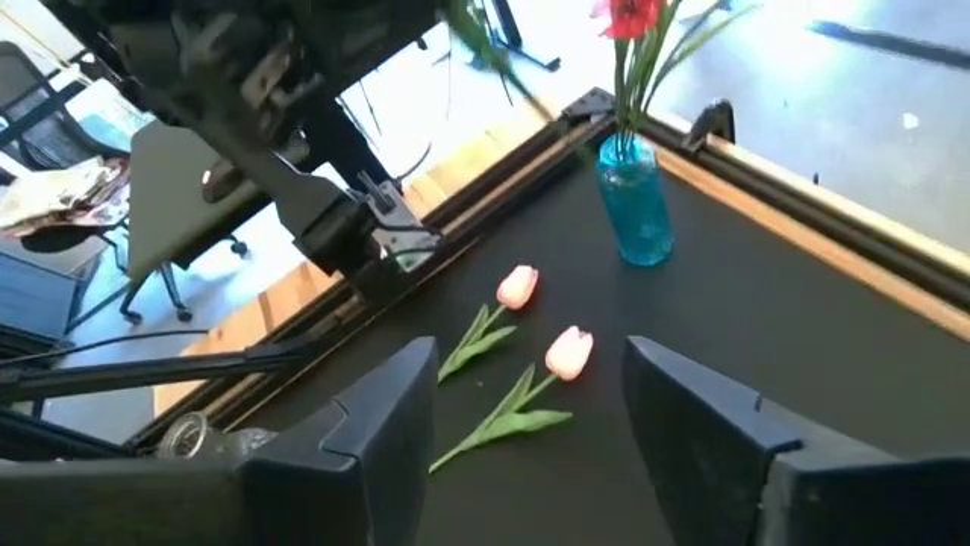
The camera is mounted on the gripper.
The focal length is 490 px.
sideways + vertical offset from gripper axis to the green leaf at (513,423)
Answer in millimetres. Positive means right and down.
4, 219
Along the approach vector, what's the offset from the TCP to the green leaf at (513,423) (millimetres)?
261
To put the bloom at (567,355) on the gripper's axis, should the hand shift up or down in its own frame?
down
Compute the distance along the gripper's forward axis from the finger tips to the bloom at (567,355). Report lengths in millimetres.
289
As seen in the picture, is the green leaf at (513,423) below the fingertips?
yes
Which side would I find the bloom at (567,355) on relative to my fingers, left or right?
right
